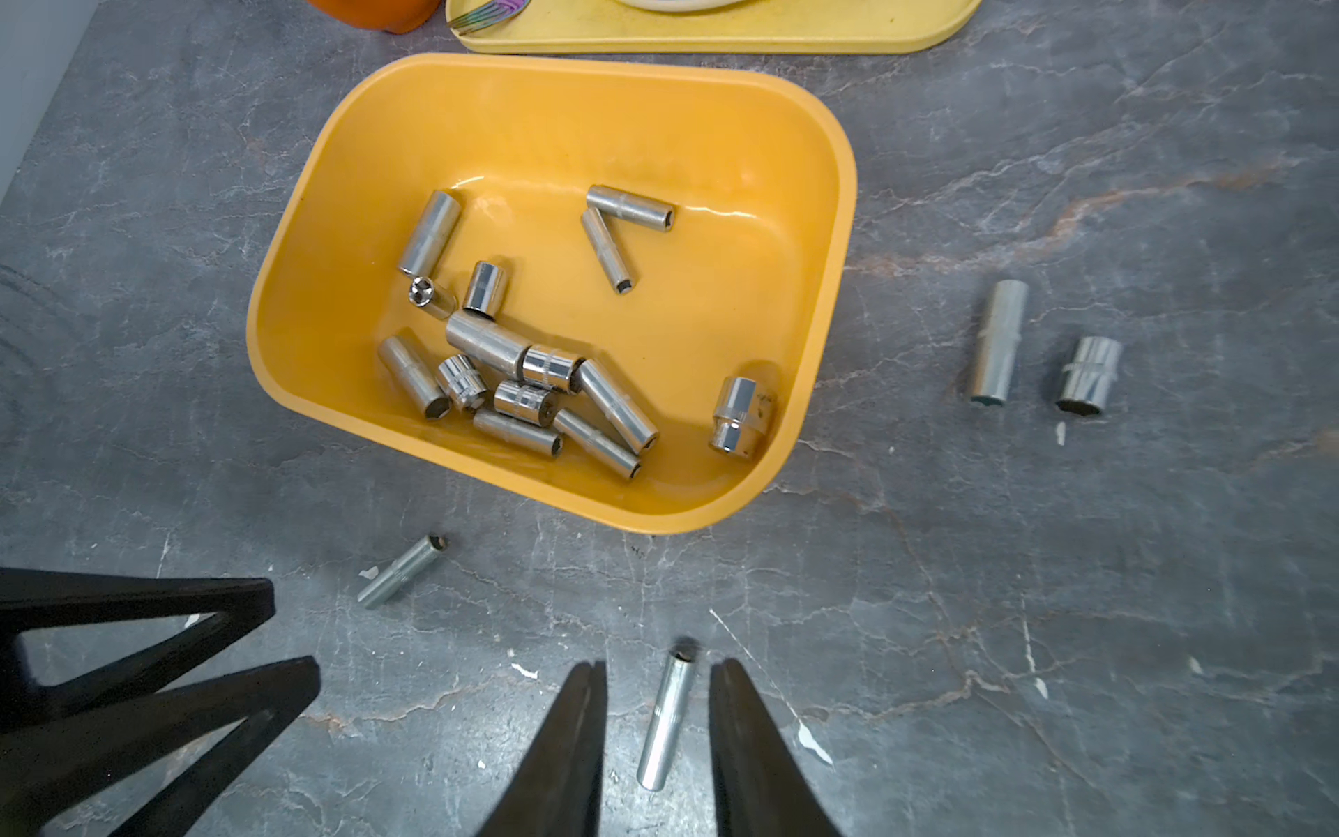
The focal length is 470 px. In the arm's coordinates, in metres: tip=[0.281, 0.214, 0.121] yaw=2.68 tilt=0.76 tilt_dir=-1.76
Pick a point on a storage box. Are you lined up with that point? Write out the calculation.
Storage box: at (550, 116)
Spot straight below the gripper: (721, 615)
Offset right in the image ~ -0.070 m
Offset up in the image ~ 0.211 m
Image right, in the arm's axes = (cos(yaw), sin(yaw)) = (cos(2.68), sin(2.68)) = (-0.895, 0.445)
Image up, in the arm's axes = (-sin(yaw), cos(yaw)) = (-0.445, -0.895)
Move = offset right * image right + offset up * image up = -0.070 * (-0.895, 0.445) + 0.211 * (-0.445, -0.895) = (-0.031, -0.220) m
Goal = tip + move = (0.281, 0.214) + (-0.031, -0.220) = (0.250, -0.006) m
Distance to move = sqrt((-0.031)**2 + (-0.220)**2) = 0.222 m
Lined up (within 0.02 m)? 0.222 >= 0.02, so no
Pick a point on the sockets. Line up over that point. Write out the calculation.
Sockets: at (485, 340)
Spot straight below the gripper: (721, 615)
Offset right in the image ~ -0.111 m
Offset up in the image ~ 0.118 m
Image right, in the arm's axes = (cos(yaw), sin(yaw)) = (cos(2.68), sin(2.68)) = (-0.895, 0.445)
Image up, in the arm's axes = (-sin(yaw), cos(yaw)) = (-0.445, -0.895)
Move = offset right * image right + offset up * image up = -0.111 * (-0.895, 0.445) + 0.118 * (-0.445, -0.895) = (0.047, -0.155) m
Goal = tip + move = (0.281, 0.214) + (0.047, -0.155) = (0.328, 0.059) m
Distance to move = sqrt(0.047**2 + (-0.155)**2) = 0.162 m
Lined up before moving (within 0.02 m)? 0.162 >= 0.02, so no
